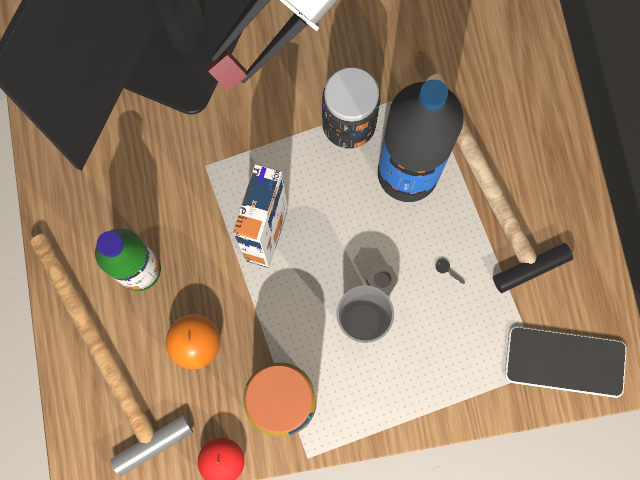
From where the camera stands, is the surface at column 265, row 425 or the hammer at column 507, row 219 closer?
the surface at column 265, row 425
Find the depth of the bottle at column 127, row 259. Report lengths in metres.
1.12 m
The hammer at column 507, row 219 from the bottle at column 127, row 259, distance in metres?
0.52 m
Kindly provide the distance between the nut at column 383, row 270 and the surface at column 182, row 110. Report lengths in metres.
0.37 m
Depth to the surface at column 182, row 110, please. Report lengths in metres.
1.30 m
